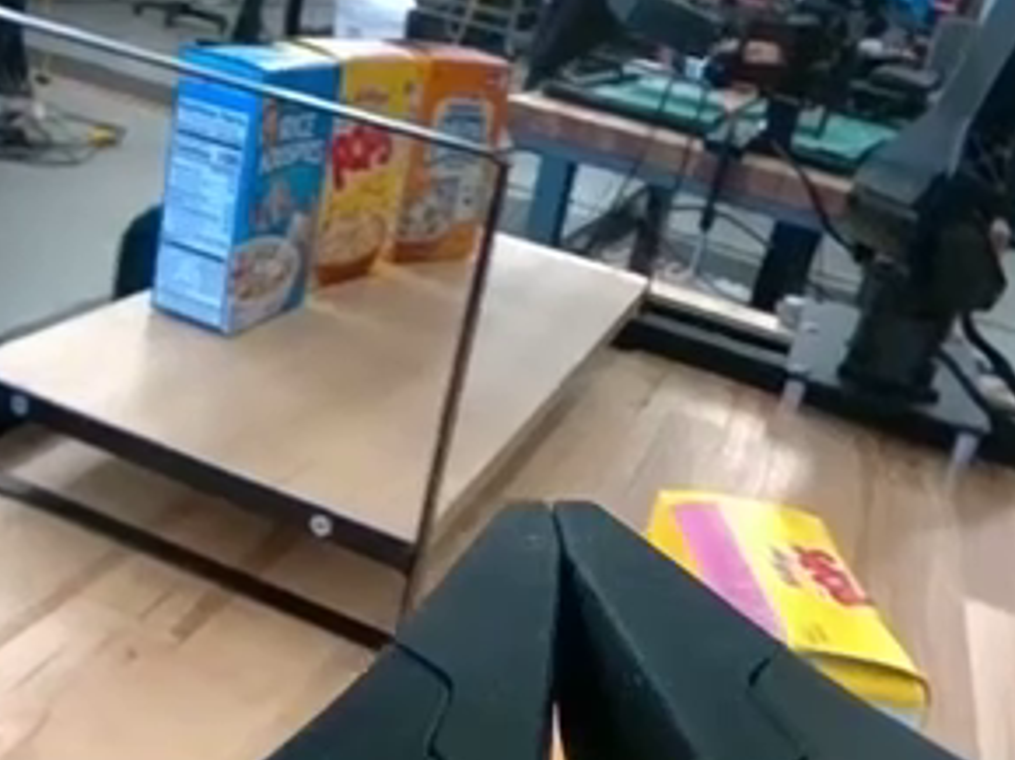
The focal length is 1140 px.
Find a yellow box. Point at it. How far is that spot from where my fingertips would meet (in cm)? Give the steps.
Where the fingertips would meet: at (564, 559), depth ≈ 11.0 cm
Yellow box: at (757, 548), depth ≈ 25.3 cm
Ahead = object depth - fingertip depth = 25.3 - 11.0 = 14.3 cm
Right of the fingertips ≈ 5.7 cm
Down from the fingertips ≈ 2.3 cm
Total distance = √(ahead² + right² + down²) = √(14.3² + 5.7² + 2.3²) = 15.6 cm
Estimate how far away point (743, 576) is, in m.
0.242
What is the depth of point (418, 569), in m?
0.384
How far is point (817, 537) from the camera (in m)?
0.266
